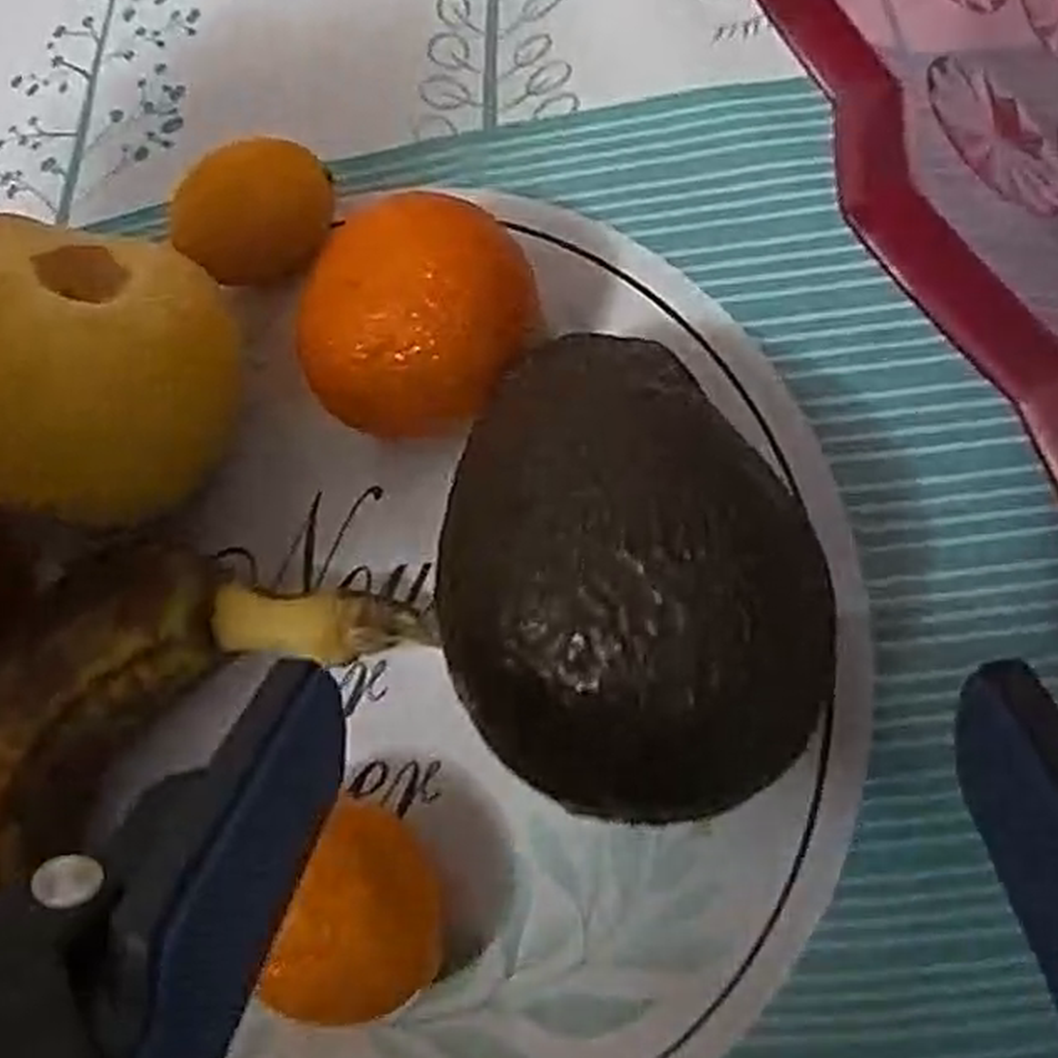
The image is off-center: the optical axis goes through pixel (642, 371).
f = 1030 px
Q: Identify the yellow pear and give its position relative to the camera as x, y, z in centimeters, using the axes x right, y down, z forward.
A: (-10.1, -0.5, 15.3)
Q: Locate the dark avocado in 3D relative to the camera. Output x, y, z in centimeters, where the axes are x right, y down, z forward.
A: (-0.2, 2.4, 12.7)
